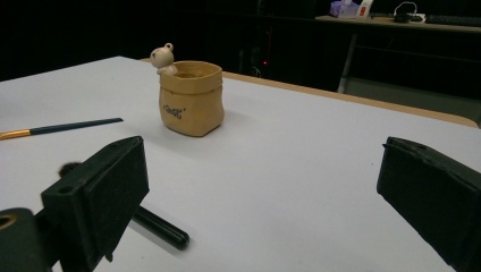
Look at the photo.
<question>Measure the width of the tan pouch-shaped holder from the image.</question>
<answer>78 mm</answer>
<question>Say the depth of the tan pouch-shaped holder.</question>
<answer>287 mm</answer>
